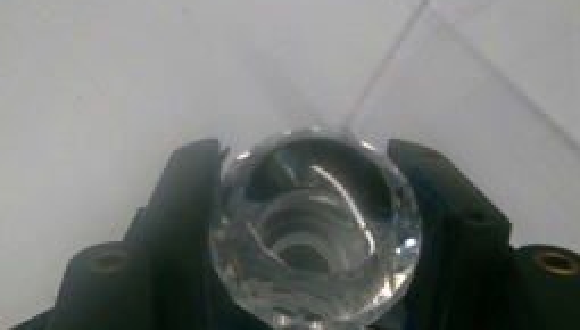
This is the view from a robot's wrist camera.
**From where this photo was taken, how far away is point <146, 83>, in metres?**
About 0.185 metres from the camera.

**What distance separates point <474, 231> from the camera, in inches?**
Around 2.9 inches.

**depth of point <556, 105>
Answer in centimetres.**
Its depth is about 19.0 centimetres.

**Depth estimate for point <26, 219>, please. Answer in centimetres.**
I'd say 15.6 centimetres.

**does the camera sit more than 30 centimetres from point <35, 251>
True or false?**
False.

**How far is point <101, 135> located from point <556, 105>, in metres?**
Approximately 0.168 metres.

